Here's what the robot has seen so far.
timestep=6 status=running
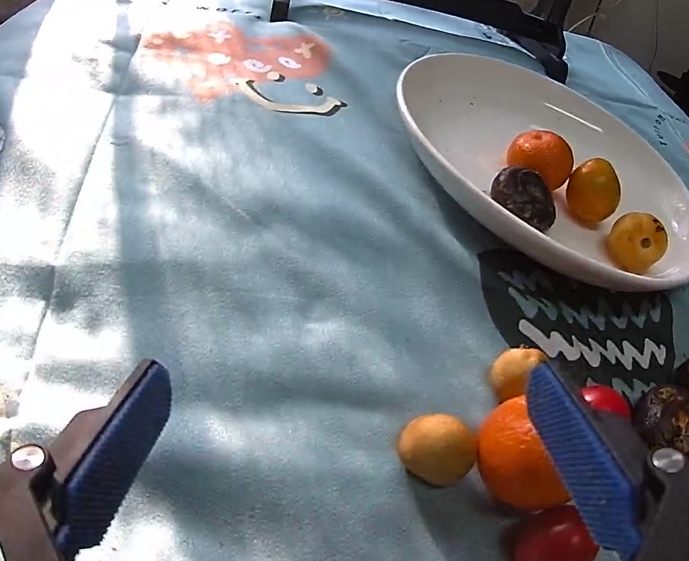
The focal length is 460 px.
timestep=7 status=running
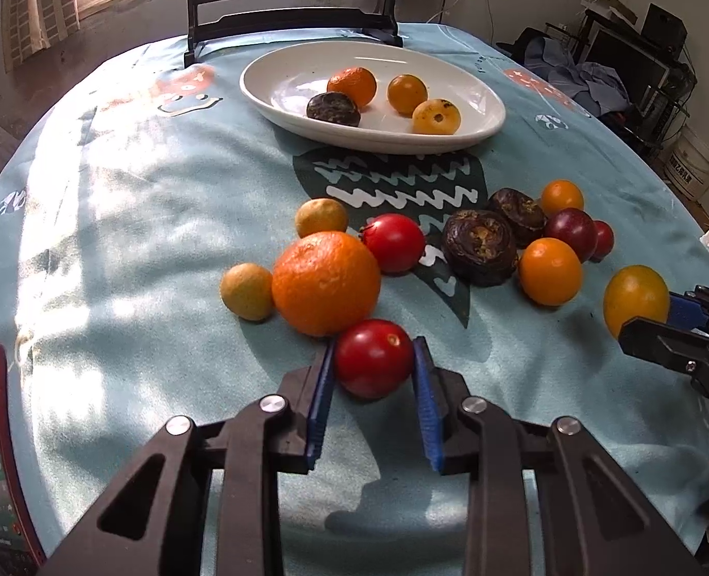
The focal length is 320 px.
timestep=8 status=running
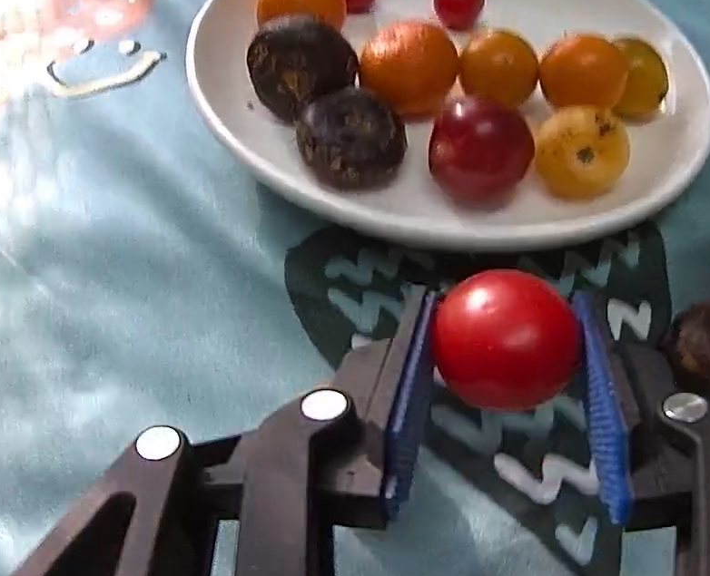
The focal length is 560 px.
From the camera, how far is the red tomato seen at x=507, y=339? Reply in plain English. It's roughly 10.4 centimetres from the lens.
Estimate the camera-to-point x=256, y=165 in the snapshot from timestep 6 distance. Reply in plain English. 24.4 centimetres from the camera.
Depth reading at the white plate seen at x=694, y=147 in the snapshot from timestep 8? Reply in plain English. Its depth is about 19.5 centimetres.
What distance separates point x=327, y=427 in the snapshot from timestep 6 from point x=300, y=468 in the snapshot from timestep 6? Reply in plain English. Around 1.9 centimetres.
